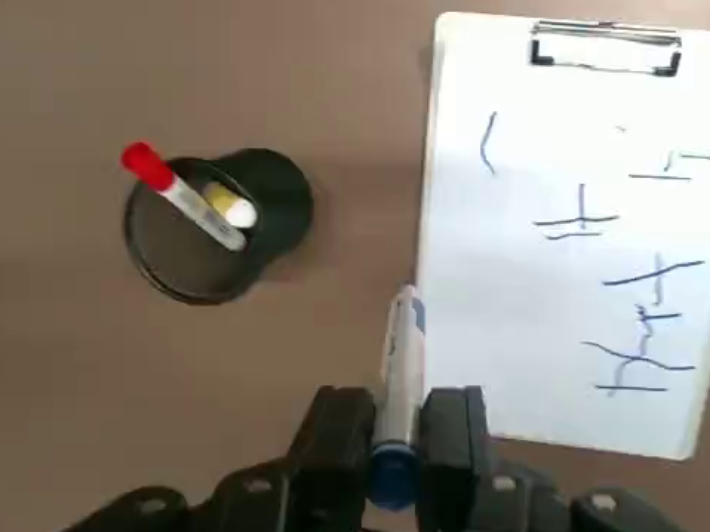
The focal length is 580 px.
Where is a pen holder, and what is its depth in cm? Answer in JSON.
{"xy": [177, 257], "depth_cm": 34.2}
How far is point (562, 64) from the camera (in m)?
0.373
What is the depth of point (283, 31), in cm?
39.1
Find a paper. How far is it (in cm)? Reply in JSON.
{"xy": [586, 194], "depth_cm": 39.3}
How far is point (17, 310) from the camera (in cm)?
47.4
